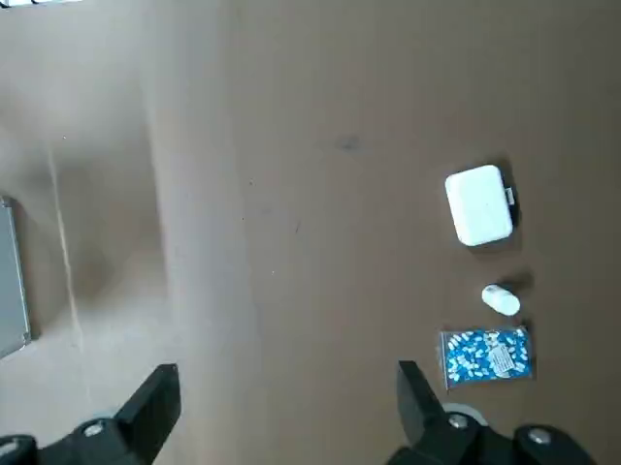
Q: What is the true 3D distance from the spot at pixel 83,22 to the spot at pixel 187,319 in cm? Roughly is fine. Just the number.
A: 48
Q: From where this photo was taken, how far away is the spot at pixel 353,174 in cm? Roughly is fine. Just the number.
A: 57
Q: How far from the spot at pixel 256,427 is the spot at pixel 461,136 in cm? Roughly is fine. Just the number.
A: 56
